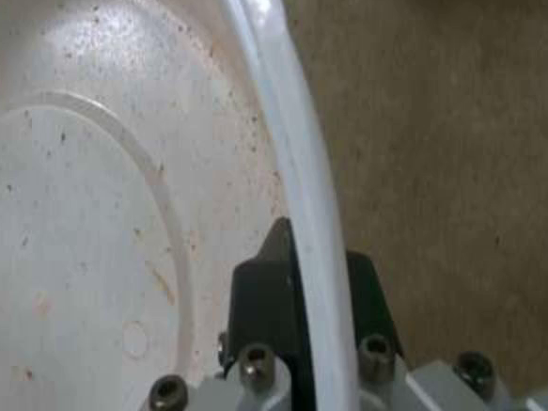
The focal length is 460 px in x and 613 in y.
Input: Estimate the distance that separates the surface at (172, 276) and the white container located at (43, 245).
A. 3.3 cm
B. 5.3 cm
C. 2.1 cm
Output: B
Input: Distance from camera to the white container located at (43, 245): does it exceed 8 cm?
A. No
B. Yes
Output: B
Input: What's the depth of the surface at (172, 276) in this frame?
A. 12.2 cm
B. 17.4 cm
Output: B
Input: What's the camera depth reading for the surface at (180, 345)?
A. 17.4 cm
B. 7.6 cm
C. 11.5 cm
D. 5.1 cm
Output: A
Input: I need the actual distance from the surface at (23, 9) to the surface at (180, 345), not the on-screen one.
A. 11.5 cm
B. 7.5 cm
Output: A
